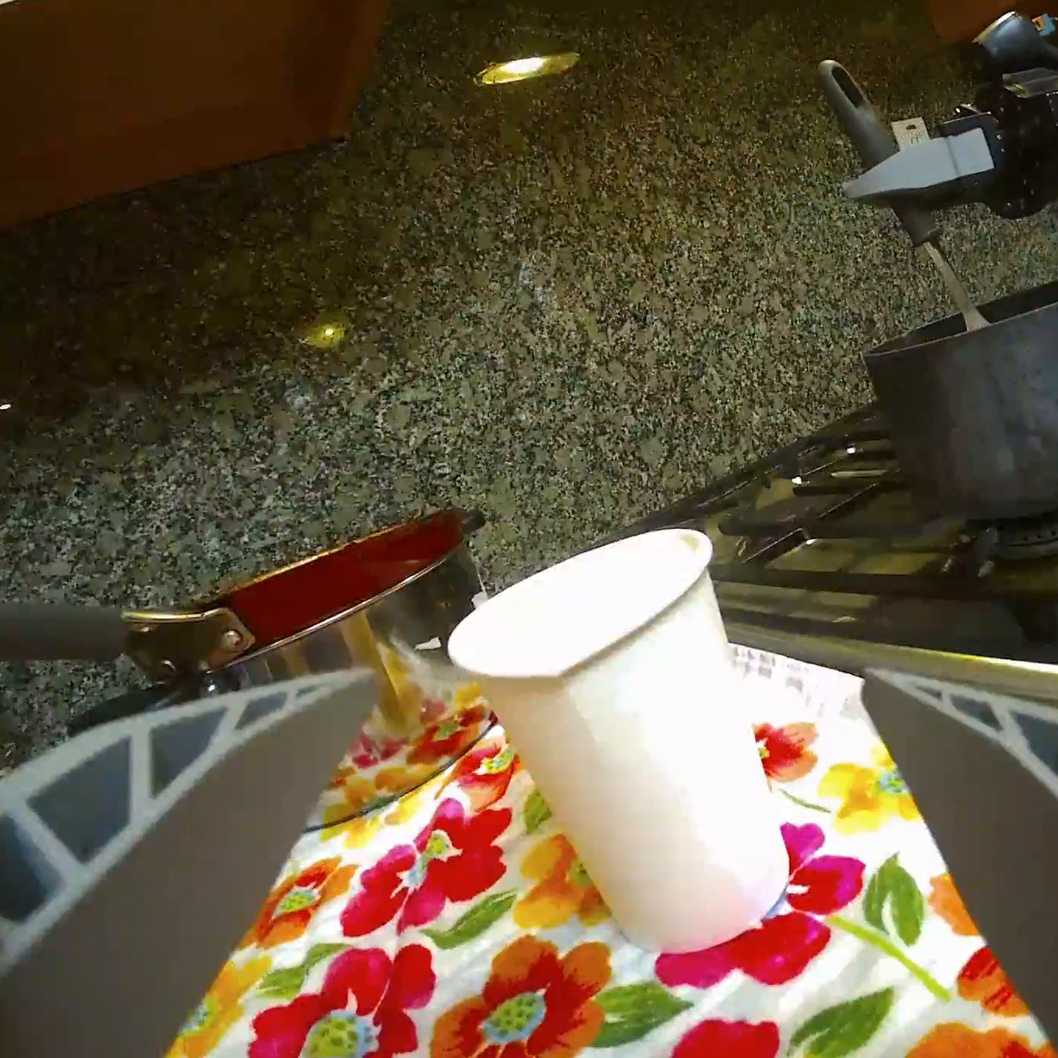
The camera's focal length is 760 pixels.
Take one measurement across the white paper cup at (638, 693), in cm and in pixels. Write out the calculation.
Real size ≈ 12.6 cm
Edge pixels: (558, 565), (771, 906)
Size in the image = √((771 - 558)² + (906 - 565)²) = 402 px
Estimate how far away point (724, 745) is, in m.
0.207
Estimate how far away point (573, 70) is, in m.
0.773
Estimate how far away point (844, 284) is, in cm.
93.7
